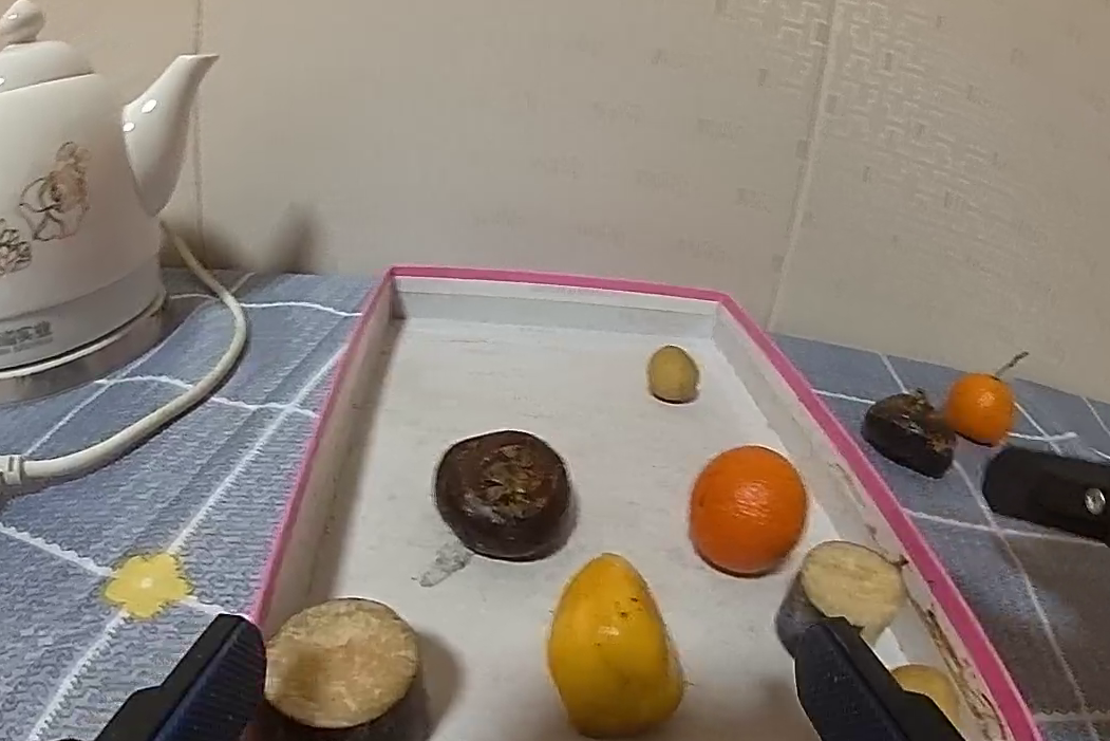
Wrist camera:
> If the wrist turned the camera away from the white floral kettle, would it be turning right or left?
right
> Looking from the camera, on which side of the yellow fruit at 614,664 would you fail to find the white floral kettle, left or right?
right
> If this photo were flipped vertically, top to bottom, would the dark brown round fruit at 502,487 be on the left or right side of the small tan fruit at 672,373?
left
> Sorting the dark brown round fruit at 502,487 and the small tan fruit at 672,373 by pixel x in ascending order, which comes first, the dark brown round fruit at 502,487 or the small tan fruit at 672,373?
the dark brown round fruit
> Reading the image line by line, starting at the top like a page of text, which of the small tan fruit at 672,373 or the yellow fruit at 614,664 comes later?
the yellow fruit
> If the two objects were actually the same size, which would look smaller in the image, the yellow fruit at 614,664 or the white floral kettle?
the white floral kettle
